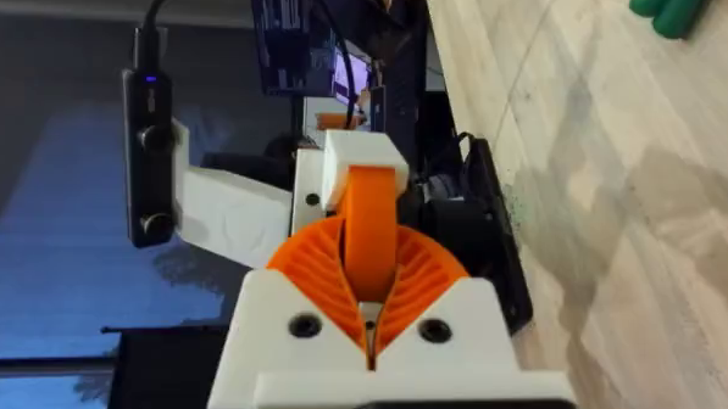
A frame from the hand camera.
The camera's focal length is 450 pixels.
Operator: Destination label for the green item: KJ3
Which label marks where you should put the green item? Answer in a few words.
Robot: KJ3
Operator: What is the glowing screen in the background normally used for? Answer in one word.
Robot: Viewing
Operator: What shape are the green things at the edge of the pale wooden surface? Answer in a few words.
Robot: Cylinders with rounded ends
Operator: What is the range offset of pixel <24, 16> behind the spot at <666, 7>?
Robot: about 194.6 cm
Operator: Depth-wise, pixel <422, 149> or pixel <713, 289>: which comes first?
Robot: pixel <713, 289>
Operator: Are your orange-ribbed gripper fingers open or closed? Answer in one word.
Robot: Closed
